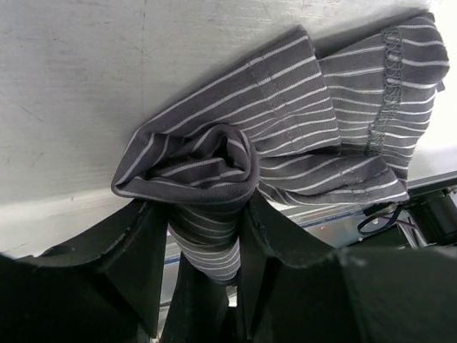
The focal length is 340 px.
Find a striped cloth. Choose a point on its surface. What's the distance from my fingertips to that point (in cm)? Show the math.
Where the fingertips would meet: at (205, 183), depth: about 14.9 cm
Striped cloth: at (297, 127), depth: about 12.3 cm
Ahead = object depth - fingertip depth = 12.3 - 14.9 = -2.6 cm
Right of the fingertips: about 3.4 cm
Down from the fingertips: about -2.3 cm
Total distance = sqrt(ahead^2 + right^2 + down^2) = sqrt((-2.6)^2 + 3.4^2 + (-2.3)^2) = 4.9 cm
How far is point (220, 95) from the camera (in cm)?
10.7
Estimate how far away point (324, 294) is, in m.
0.043
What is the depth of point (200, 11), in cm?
8.1
